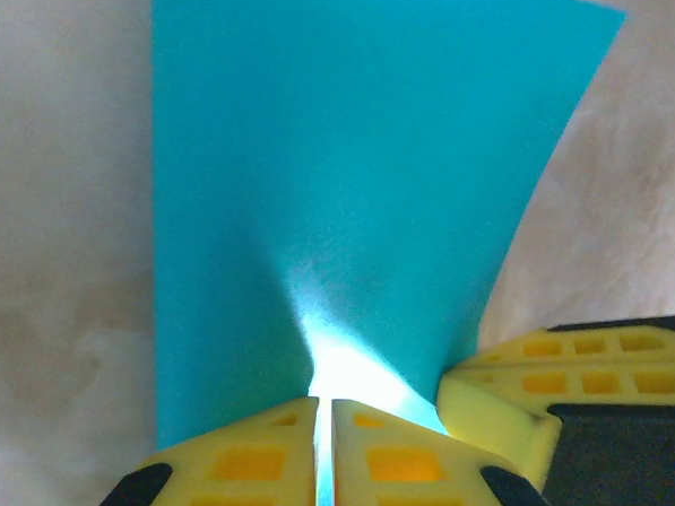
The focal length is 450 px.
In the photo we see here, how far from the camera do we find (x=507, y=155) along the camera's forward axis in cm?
12.1

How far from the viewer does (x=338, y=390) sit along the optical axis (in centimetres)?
10.9

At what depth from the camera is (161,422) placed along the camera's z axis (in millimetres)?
84

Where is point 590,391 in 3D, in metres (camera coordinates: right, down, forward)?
(0.062, 0.034, 0.110)

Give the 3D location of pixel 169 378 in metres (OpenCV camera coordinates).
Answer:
(-0.032, 0.024, 0.083)

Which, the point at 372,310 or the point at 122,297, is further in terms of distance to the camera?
the point at 372,310

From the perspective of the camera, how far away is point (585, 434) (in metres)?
0.10

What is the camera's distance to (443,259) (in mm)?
117

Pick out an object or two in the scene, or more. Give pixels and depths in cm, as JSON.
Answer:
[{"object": "paper", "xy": [342, 153], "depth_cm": 9.1}]

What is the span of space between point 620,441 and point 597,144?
0.315 feet

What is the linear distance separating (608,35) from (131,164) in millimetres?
142

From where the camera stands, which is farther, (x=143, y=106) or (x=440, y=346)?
(x=440, y=346)

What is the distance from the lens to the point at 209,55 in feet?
0.24

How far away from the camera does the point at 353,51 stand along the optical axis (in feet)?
0.28

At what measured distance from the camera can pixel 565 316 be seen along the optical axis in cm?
16.4

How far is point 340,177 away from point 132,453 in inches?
2.65

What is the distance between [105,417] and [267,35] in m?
0.07

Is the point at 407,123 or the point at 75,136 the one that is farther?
the point at 407,123
